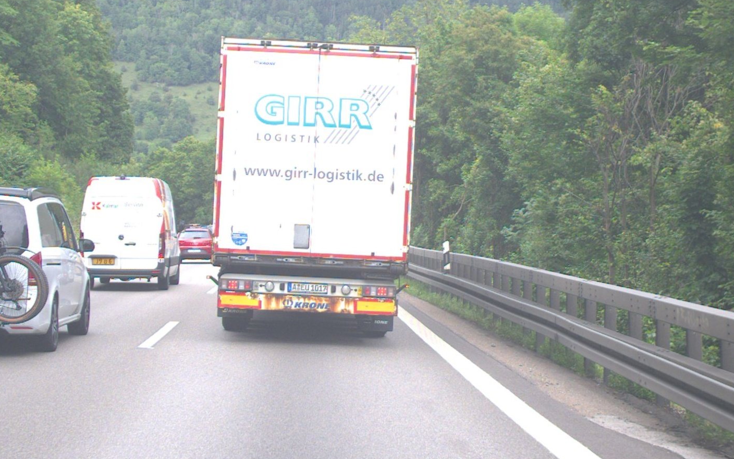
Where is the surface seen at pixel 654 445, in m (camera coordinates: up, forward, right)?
(-1.61, 13.46, 2.16)

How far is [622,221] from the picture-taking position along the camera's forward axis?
44.2 m

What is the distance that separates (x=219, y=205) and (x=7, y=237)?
393cm

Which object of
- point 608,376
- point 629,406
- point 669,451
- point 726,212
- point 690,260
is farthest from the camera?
point 690,260

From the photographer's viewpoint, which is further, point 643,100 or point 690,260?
point 643,100

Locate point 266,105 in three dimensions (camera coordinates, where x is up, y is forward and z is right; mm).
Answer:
(1538, 22311, -1259)

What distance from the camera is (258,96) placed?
878 inches

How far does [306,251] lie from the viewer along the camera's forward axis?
73.4ft

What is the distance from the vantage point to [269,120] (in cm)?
2229

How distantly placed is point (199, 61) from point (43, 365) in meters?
5.07

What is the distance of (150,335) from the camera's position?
23950 mm

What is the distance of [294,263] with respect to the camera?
22.3 meters

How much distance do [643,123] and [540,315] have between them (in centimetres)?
2194

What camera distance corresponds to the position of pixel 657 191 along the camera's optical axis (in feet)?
142

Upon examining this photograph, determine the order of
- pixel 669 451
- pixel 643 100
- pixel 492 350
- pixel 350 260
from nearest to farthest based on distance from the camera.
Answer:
pixel 669 451, pixel 350 260, pixel 492 350, pixel 643 100

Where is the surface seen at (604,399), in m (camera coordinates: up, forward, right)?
(-1.64, 17.36, 2.31)

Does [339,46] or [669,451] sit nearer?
[669,451]

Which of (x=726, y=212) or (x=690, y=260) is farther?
(x=690, y=260)

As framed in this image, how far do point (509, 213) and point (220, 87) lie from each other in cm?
4970

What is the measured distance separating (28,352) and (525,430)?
6.63 m

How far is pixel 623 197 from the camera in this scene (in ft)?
144

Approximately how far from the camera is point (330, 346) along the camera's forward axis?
75.0 ft

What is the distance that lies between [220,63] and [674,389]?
9.66m
